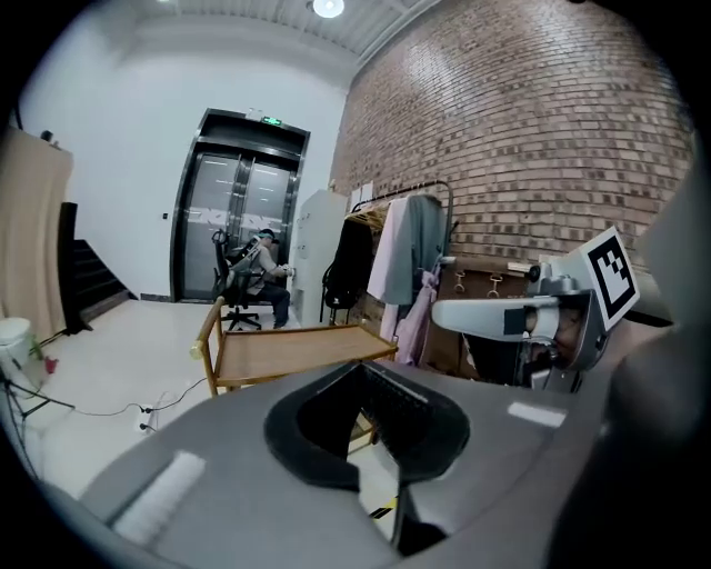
Question: quick check: the spot at (300, 369) or the cart at (294, 353) closer to cam?
Answer: spot at (300, 369)

Question: How far away does the spot at (253, 159) sit from the point where this was shot? Give it in m. Just the number.
Answer: 2.302

Question: What's the depth to the spot at (204, 255)? Give it in m. Just the number.
Answer: 2.194

Question: At what distance from the camera does the spot at (206, 300) appear? Give it in m. Just the number.
Answer: 2.282

Question: Estimate the distance from the camera to the spot at (410, 157). Give it in m. Just the number.
Answer: 1.275

Question: Tell me if the spot at (290, 342) is nearer to the camera than 0.43m. (yes/no)
Answer: No

Question: How far back from the lens is the spot at (463, 345)? Give it in m. Just the number.
Answer: 0.414

